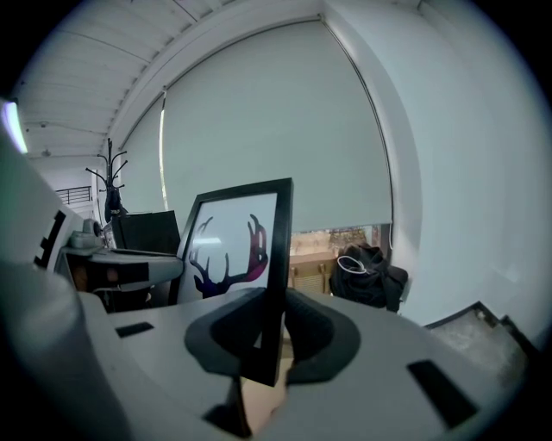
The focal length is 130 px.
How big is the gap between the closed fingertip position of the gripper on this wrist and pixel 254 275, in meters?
0.02

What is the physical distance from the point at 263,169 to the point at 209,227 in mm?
631

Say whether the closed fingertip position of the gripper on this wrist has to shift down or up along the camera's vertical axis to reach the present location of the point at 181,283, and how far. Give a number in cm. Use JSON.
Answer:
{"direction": "down", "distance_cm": 2.6}

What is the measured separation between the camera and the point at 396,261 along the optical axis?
1.832 feet

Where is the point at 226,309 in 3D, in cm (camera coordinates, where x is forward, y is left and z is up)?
(6.2, 2.9, -5.0)

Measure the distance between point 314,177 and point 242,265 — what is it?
625 millimetres

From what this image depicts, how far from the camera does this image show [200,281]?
0.423 feet

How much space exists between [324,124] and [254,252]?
76.1cm

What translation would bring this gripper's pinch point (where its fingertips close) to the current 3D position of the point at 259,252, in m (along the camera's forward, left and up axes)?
(0.016, 0.010, 0.022)

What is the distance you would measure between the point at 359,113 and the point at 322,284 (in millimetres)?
942

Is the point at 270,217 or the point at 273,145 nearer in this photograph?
the point at 270,217

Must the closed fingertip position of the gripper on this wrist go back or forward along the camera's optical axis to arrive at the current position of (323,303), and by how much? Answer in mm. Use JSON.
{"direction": "back", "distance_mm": 36}

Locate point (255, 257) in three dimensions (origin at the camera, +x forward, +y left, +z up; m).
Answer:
(0.122, 0.021, -0.036)

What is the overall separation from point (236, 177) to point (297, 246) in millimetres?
687

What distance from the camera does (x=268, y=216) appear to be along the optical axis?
5.19 inches

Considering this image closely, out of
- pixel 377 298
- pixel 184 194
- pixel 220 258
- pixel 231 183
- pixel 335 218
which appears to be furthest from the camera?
pixel 184 194

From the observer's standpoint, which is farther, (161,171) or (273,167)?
(161,171)

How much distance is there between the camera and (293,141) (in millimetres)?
636

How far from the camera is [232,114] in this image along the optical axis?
693 mm

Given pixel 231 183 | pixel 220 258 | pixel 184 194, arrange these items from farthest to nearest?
pixel 184 194 → pixel 231 183 → pixel 220 258

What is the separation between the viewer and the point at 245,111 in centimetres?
67.0

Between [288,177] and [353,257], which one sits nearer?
[353,257]

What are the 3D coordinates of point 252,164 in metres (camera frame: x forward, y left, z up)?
(0.714, 0.144, 0.325)

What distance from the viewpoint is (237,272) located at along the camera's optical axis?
0.12 m

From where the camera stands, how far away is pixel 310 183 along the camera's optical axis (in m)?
0.65

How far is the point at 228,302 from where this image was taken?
0.233 feet

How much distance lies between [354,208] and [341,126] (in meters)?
0.44
